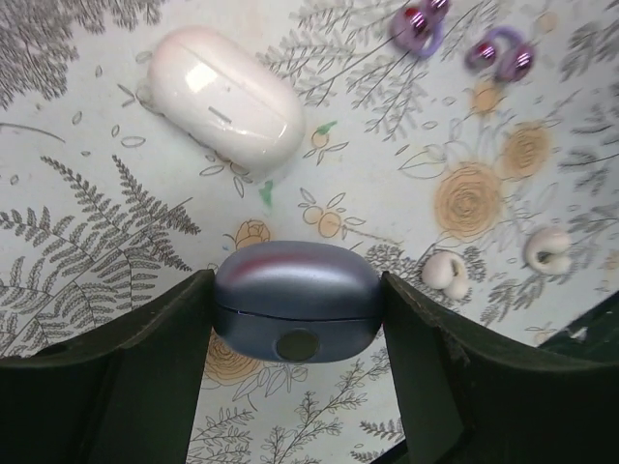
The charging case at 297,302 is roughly 5.8 centimeters across.
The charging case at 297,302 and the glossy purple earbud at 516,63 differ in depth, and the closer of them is the charging case.
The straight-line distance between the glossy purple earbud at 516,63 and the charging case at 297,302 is 15.5 centimeters.
